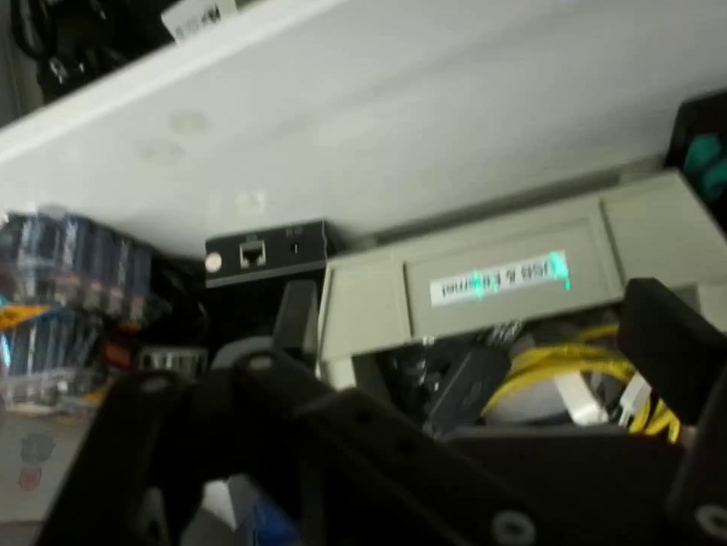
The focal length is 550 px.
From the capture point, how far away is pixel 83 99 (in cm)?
24.9

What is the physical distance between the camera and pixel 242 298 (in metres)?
0.354

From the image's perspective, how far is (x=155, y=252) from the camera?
36.8 centimetres

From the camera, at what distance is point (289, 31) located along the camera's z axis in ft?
0.694

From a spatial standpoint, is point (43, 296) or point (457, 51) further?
point (43, 296)

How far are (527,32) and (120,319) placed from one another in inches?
10.44

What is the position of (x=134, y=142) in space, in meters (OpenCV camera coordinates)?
(-0.108, -0.061, 0.264)

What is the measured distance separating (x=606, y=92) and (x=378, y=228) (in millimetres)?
163

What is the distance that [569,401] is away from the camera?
35.0 cm

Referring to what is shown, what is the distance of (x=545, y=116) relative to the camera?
0.903 feet

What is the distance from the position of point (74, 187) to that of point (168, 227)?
6.0 cm

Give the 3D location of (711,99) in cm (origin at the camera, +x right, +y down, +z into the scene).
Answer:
(17.3, -8.6, 26.8)

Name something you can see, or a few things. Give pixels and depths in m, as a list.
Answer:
- label (501,280): 0.285 m
- cream box (366,307): 0.304 m

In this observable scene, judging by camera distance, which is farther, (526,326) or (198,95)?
(526,326)

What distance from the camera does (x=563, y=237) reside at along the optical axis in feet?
0.921

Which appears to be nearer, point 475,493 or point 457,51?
point 475,493

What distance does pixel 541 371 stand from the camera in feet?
1.077

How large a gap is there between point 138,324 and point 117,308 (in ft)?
0.062
